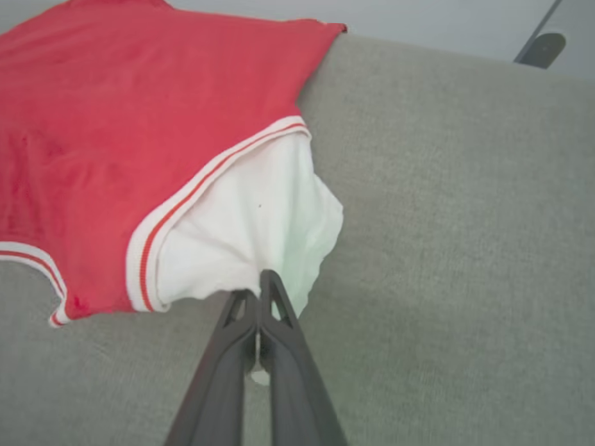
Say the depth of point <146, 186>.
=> The depth is 19.6 cm.
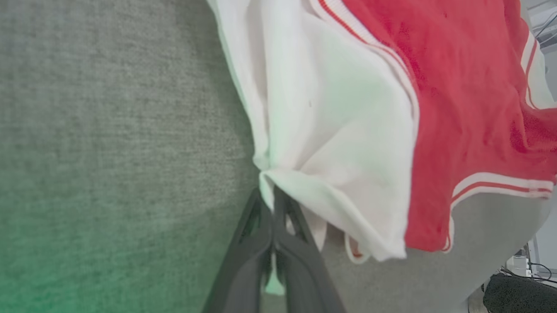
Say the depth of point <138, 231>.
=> The depth is 9.0 cm.
